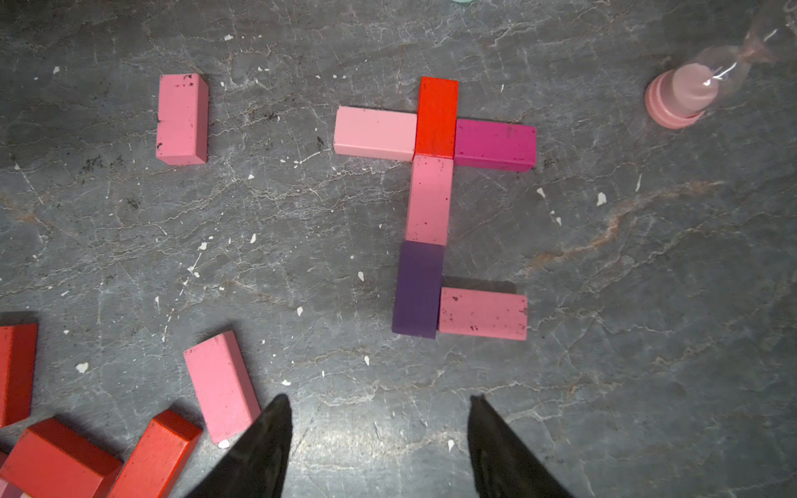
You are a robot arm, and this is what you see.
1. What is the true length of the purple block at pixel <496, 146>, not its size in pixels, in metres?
0.060 metres
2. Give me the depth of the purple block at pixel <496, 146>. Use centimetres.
20.6 centimetres
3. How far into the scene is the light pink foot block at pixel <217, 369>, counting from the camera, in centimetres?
18.5 centimetres
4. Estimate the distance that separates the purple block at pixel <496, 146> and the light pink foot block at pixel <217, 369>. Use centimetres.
24.3 centimetres
